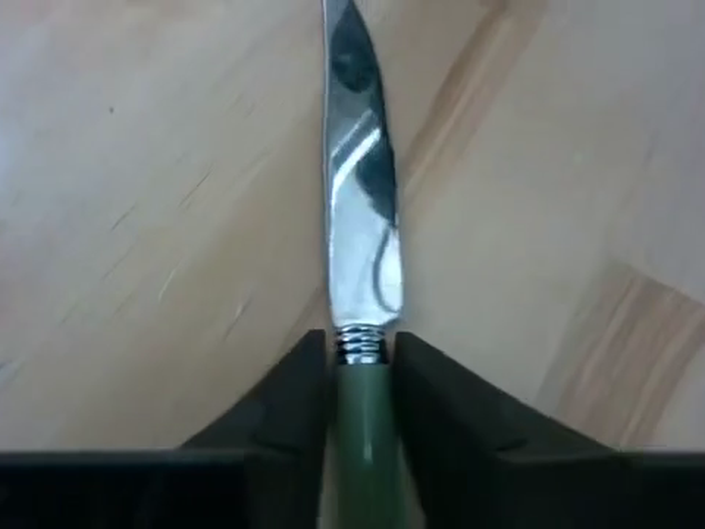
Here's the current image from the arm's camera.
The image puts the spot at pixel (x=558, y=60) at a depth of 128 millimeters.
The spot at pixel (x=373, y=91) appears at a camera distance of 113 millimeters.
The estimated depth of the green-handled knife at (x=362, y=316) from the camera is 95 millimeters.
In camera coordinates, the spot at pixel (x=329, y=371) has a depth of 94 millimeters.
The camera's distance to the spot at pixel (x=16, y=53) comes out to 117 millimeters.
